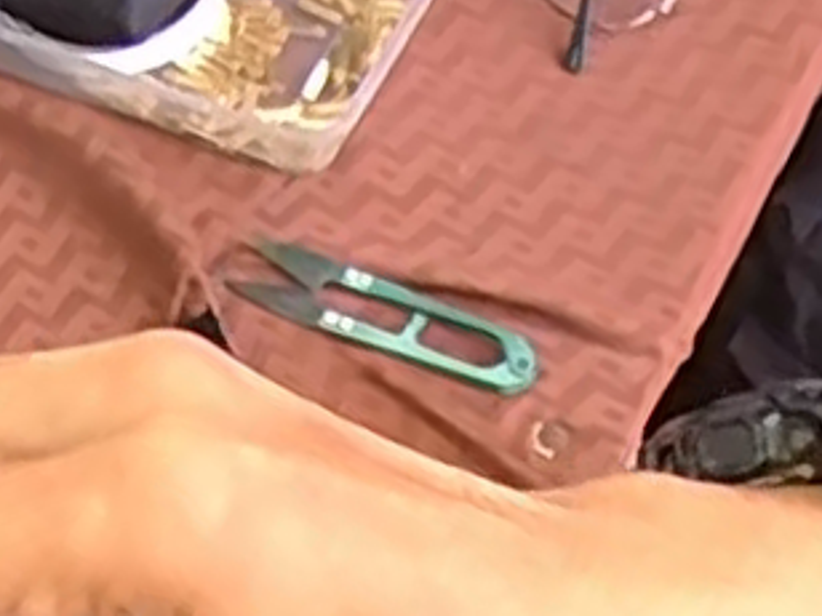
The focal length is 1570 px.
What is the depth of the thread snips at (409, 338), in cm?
51.0
